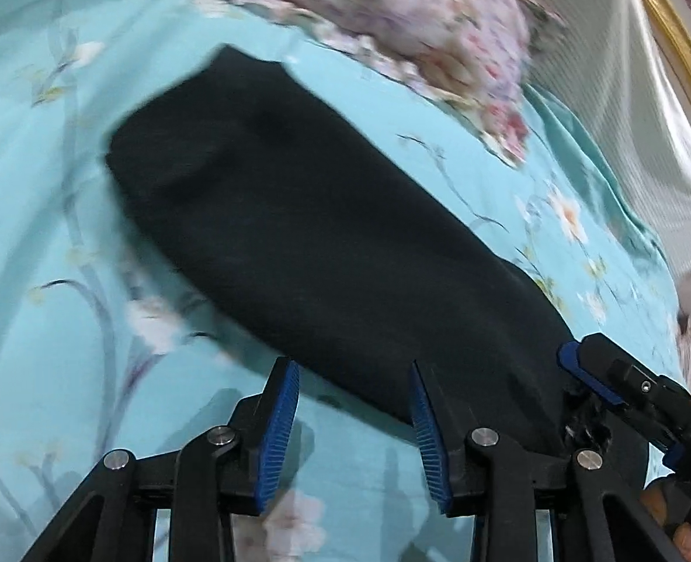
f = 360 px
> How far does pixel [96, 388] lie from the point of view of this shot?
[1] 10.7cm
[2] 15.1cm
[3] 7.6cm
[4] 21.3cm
[1]
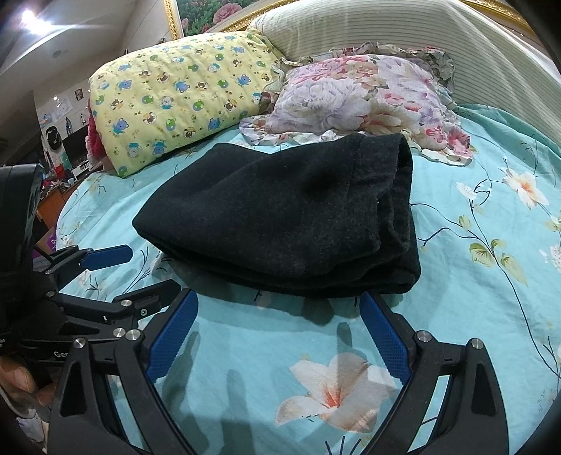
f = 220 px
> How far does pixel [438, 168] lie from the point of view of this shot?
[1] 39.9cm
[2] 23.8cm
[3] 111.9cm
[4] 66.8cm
[2]
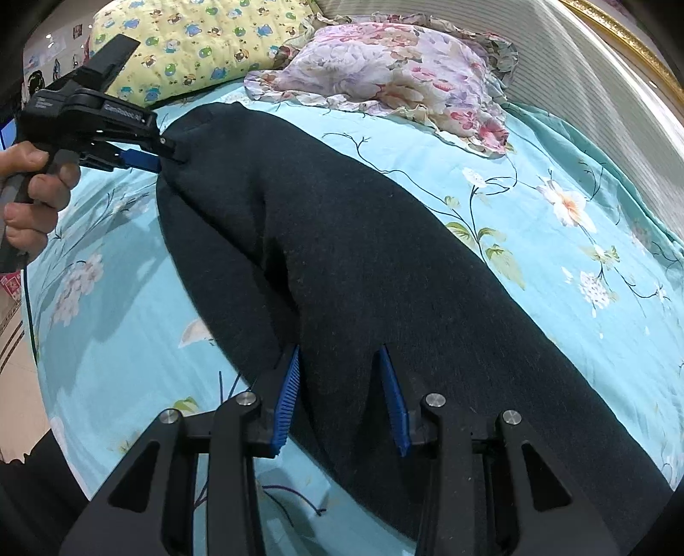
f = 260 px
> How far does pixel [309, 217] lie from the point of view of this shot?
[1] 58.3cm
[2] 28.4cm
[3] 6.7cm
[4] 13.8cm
[4]
